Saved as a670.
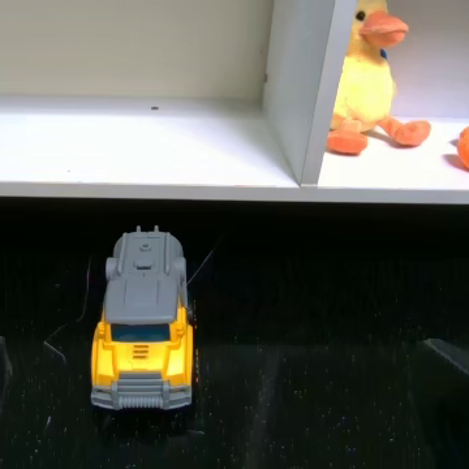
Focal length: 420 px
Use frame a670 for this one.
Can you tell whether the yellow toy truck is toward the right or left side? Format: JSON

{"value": "left"}

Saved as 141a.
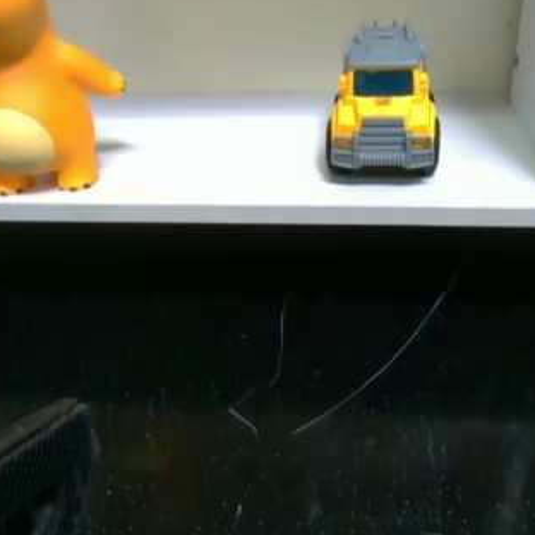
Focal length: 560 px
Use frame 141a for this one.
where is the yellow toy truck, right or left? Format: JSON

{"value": "right"}

